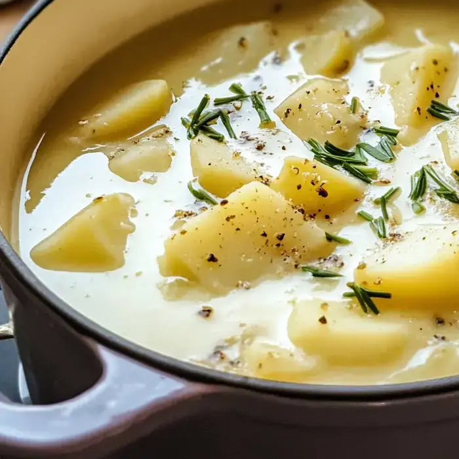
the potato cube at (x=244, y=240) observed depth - 38.3 centimetres.
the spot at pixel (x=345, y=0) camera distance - 49.2 centimetres.
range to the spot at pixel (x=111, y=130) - 43.3 centimetres.
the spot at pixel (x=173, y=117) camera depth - 43.9 centimetres.
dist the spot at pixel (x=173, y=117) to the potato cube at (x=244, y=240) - 6.9 centimetres.
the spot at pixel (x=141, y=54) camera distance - 47.3 centimetres.
